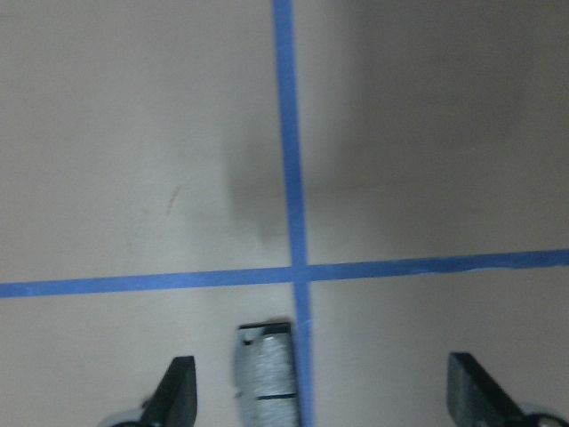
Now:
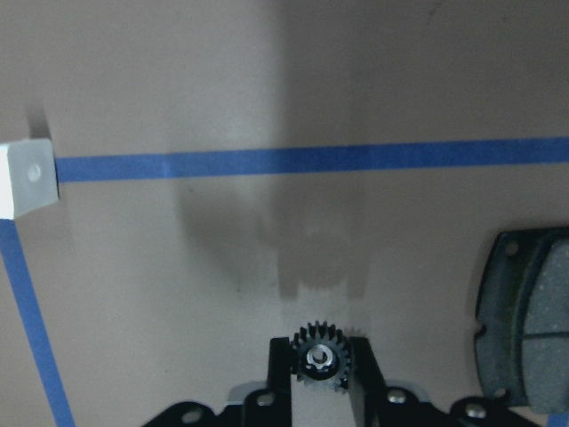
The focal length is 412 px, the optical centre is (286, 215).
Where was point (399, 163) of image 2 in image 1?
[167, 284]
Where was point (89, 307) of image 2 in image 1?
out of view
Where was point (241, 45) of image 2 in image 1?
[63, 217]
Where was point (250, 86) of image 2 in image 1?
[71, 239]
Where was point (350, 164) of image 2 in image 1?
[137, 284]
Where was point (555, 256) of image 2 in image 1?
[267, 345]
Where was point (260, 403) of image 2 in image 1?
on the gripper
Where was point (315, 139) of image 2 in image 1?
[113, 269]
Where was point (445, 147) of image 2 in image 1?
[193, 274]
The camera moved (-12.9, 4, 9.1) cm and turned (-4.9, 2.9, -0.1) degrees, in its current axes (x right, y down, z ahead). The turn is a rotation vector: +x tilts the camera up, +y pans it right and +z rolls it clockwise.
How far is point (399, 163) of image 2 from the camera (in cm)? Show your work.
Match in image 1: (167, 284)
Lens distortion: small
Corrected for the turn = (167, 284) rotated by (4.9, -2.9, 0.1) degrees = (145, 249)
Disparity in x = 145 − 399 = -254 px
Pixels from centre = 145 − 286 = -141 px
Depth = (focal length × move right − pixels from centre × move ahead) ÷ disparity = (412 × (-12.9) − (-141) × 9.1) ÷ (-254) = (-5314.8 − (-1283.1)) ÷ (-254) = -4031.7 ÷ (-254) = 15.9 cm
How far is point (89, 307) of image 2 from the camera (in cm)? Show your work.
Match in image 1: out of view, so can't triangulate
Depth ≈ 18.3 cm
